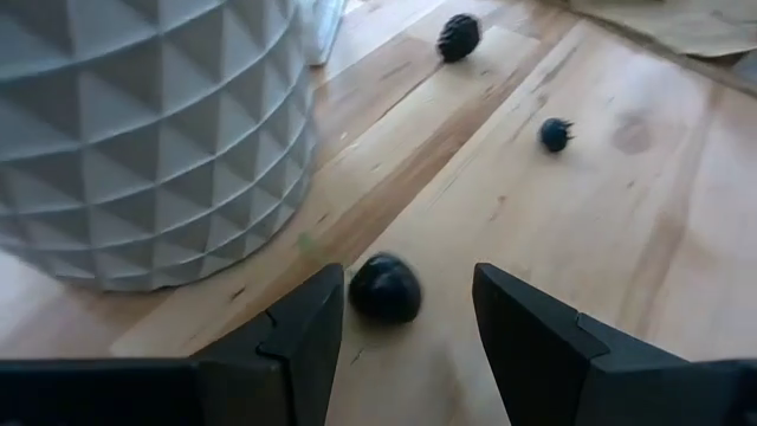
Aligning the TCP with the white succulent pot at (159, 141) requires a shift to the left.
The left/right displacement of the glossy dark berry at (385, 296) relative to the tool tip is 0.9 centimeters to the left.
